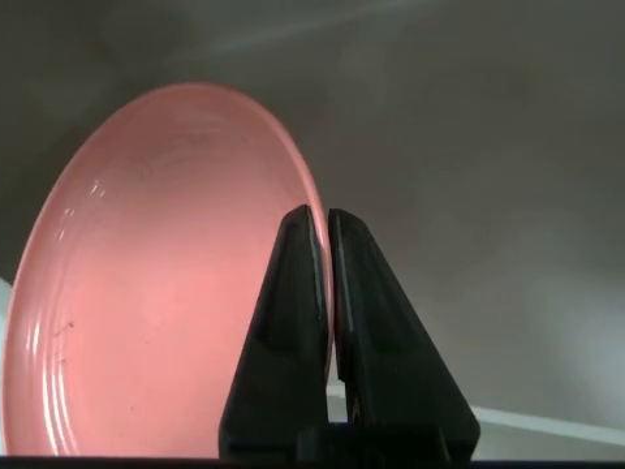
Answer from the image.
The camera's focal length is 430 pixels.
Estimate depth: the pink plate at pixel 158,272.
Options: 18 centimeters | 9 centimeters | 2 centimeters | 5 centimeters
18 centimeters
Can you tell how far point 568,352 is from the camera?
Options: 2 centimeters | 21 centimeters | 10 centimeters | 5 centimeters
21 centimeters
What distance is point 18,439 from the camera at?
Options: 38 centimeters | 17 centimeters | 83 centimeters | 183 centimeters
17 centimeters
